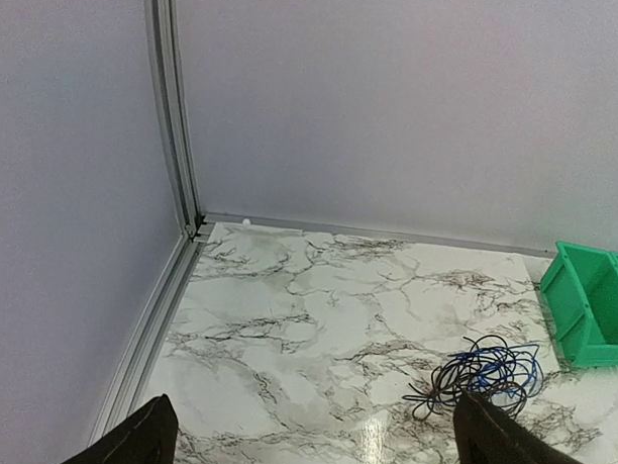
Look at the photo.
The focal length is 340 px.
Prompt: distance from camera to the surface at x=84, y=47 in centimeters?
Response: 25.1

Prompt: How far away from the viewer does the surface at x=249, y=150 sit in centimeters?
Response: 48.6

Prompt: What is the distance between the camera and the surface at x=107, y=454 in centimeters?
Response: 5.7

Prompt: Which one is closer up, the surface at x=22, y=291 or the surface at x=129, y=39?
Response: surface at x=22, y=291

Prompt: What is the distance between the surface at x=107, y=454 and the surface at x=66, y=95, measured point to point in centimeters?
Response: 31.4

Prompt: What's the range from the camera to the surface at x=66, y=95 in centimeters?
Response: 24.4

